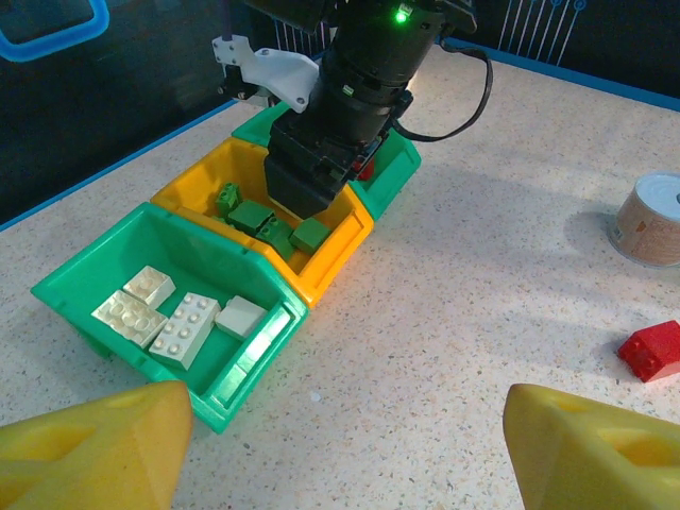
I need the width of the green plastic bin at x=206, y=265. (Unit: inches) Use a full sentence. To fit around the green plastic bin at x=206, y=265, the fingers should spread 5 inches.
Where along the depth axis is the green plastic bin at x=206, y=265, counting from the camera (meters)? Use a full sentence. Along the camera's viewing axis, the green plastic bin at x=206, y=265 is 0.37 meters out.
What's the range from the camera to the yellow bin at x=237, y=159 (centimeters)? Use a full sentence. The distance between the lens and the yellow bin at x=237, y=159 is 45 centimeters.
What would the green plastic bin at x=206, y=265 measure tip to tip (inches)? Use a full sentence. The true length of the green plastic bin at x=206, y=265, not its pixel size, is 7 inches.
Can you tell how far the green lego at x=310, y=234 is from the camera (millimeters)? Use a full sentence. The estimated depth of the green lego at x=310, y=234 from the camera is 419 millimeters.
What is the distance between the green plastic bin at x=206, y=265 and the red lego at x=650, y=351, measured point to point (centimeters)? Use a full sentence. The green plastic bin at x=206, y=265 and the red lego at x=650, y=351 are 37 centimeters apart.
